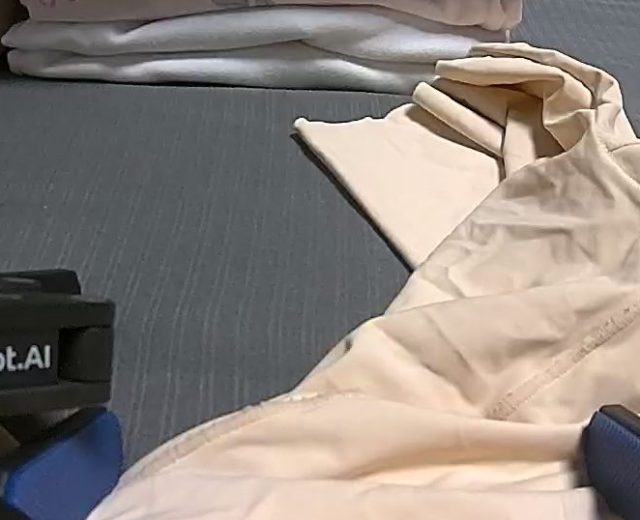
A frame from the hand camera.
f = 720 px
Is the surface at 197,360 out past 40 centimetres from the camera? no
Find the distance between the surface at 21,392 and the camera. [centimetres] 8.7 centimetres
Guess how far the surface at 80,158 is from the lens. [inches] 9.4 inches
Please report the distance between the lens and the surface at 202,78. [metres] 0.284 metres
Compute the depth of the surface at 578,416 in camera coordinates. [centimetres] 13.9 centimetres
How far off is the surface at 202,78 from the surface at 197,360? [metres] 0.156 metres
